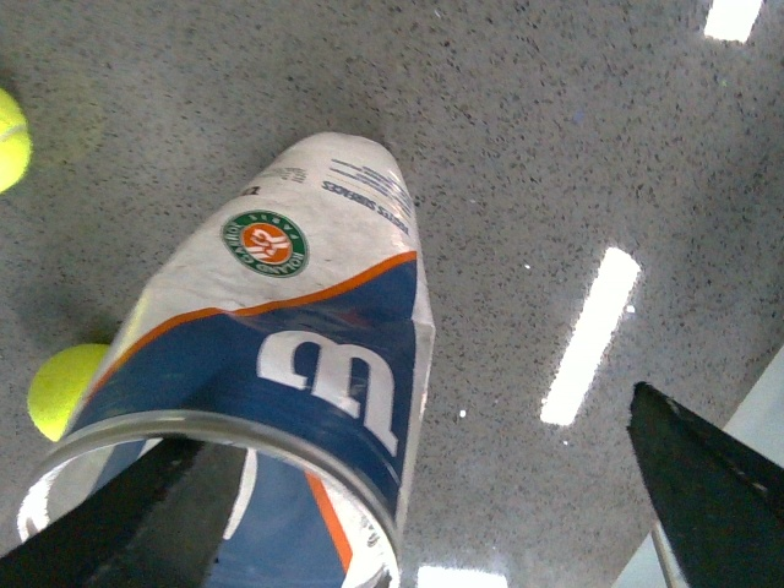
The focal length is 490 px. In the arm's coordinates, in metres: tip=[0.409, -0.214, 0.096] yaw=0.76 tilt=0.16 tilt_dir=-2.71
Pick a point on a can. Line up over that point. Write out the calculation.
Can: at (288, 406)
Spot straight below the gripper: (457, 186)
Error right in the image ≈ -0.026 m
Error up in the image ≈ 0.009 m (measured in the arm's xy plane; from this camera angle, the point appears below the landing spot)
Image right, in the arm's axes = (cos(yaw), sin(yaw)) = (cos(0.76), sin(0.76)) = (0.725, 0.689)
Image up, in the arm's axes = (-sin(yaw), cos(yaw)) = (-0.689, 0.725)
Move = error right * image right + error up * image up = -0.026 * (0.725, 0.689) + 0.009 * (-0.689, 0.725) = (-0.025, -0.011) m
New position = tip + move = (0.409, -0.214) + (-0.025, -0.011) = (0.384, -0.225) m
Distance to move = sqrt((-0.025)^2 + (-0.011)^2) = 0.027 m
Lined up before the move (within 0.02 m)? 0.027 >= 0.02, so no
